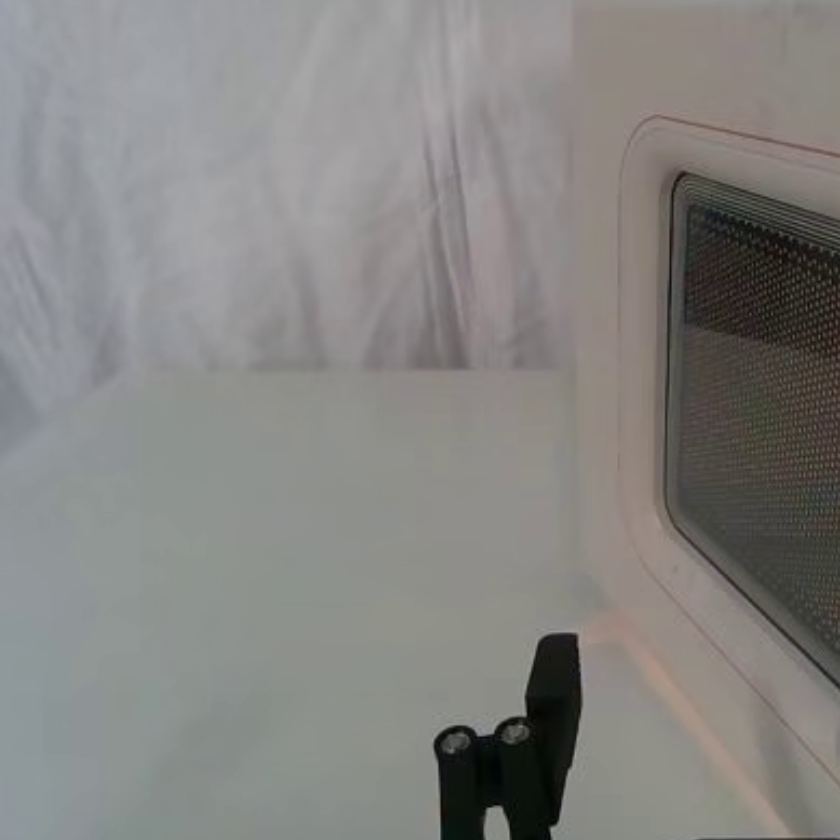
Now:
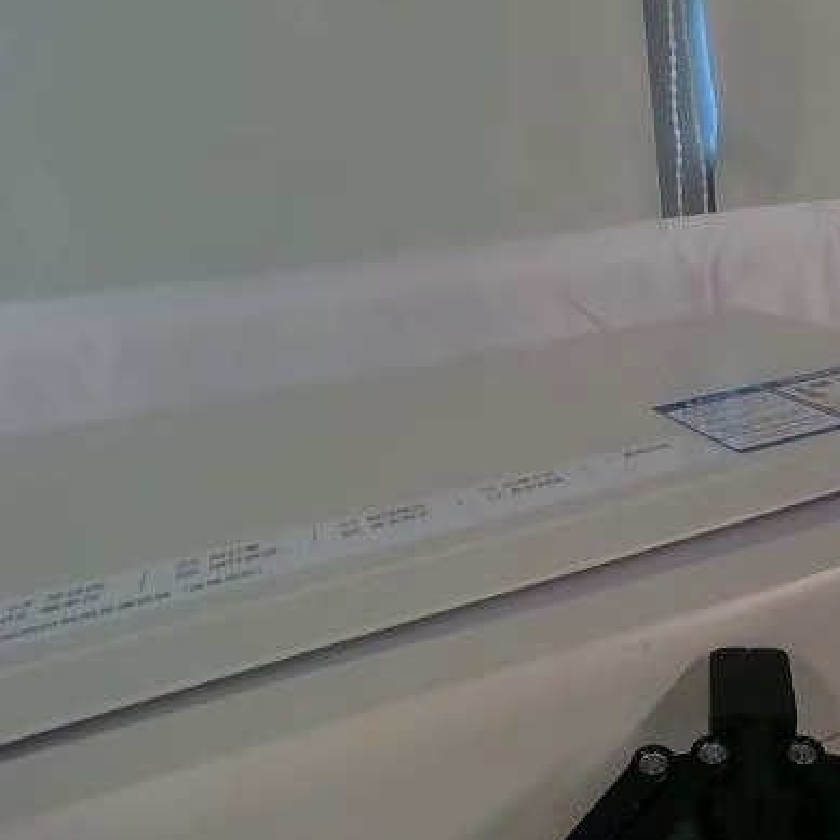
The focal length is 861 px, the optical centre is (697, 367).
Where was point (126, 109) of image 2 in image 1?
out of view
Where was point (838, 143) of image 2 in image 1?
out of view
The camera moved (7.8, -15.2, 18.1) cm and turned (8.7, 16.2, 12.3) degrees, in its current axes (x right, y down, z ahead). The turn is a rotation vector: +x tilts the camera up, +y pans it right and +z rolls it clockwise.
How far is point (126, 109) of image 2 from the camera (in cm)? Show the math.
In image 1: out of view, so can't triangulate
Depth by eye ≈ 57.5 cm
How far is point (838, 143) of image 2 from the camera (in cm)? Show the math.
In image 1: out of view, so can't triangulate
Depth by eye ≈ 82.7 cm
